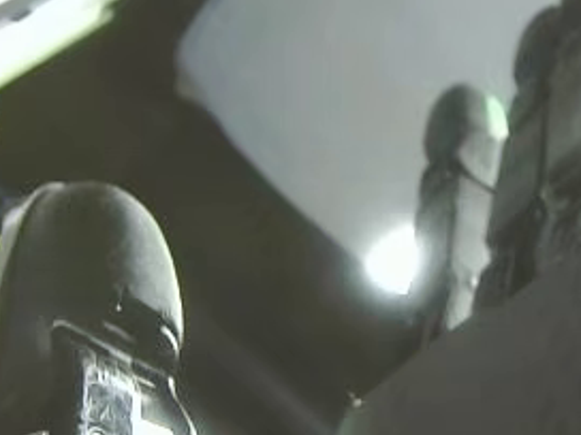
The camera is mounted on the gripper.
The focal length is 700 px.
the surface at [233, 135] z distance from camera (cm):
61.7
spatial distance the surface at [310, 26] to the surface at [291, 122] (cm):
9.9
farther from lens, the surface at [445, 26] or the surface at [248, 75]:
surface at [248, 75]
the surface at [233, 18] depth estimate (cm):
51.4
farther from lens, the surface at [310, 26] or the surface at [291, 122]:
surface at [291, 122]
